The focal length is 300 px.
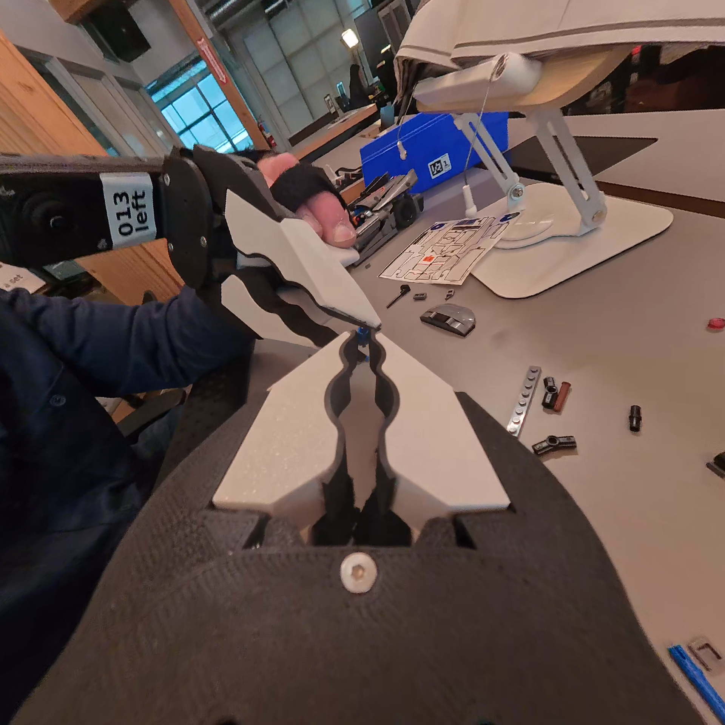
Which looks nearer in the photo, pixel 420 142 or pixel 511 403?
pixel 511 403

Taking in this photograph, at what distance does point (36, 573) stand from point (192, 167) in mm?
403

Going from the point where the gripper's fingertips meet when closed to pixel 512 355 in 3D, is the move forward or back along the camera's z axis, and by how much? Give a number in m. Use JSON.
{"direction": "forward", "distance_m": 0.108}

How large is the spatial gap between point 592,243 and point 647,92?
2.317 m

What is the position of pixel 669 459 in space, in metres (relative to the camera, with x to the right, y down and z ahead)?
(0.169, 0.053, 0.168)

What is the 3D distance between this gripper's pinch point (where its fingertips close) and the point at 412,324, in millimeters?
210

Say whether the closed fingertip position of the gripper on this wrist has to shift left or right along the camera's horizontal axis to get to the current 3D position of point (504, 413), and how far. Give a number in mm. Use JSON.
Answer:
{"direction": "right", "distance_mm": 106}

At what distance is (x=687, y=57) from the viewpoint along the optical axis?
60.67 inches

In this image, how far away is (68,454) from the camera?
1.202 feet

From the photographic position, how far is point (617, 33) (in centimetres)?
14.5

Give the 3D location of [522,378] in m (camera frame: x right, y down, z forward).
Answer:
(0.127, 0.013, 0.241)

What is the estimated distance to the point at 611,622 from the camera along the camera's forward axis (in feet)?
0.156

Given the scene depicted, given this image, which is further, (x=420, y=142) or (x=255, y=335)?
(x=420, y=142)

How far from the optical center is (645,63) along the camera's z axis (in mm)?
1713

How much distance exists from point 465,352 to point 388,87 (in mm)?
4869

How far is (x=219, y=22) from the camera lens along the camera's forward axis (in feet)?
14.753

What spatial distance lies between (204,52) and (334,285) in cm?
539.2

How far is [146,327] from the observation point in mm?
401

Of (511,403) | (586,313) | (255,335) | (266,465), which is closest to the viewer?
(266,465)

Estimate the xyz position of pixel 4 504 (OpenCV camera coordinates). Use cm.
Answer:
(-35.9, 14.3, 30.5)

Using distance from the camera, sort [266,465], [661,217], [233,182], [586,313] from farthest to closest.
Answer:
1. [661,217]
2. [586,313]
3. [233,182]
4. [266,465]

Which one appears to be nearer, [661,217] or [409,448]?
[409,448]

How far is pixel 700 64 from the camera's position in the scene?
1.461m

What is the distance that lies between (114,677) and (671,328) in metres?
0.313

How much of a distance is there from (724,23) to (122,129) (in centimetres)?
525.8

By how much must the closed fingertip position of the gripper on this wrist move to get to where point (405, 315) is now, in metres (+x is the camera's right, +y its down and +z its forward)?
(0.052, -0.042, 0.218)

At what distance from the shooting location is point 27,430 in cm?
33.6
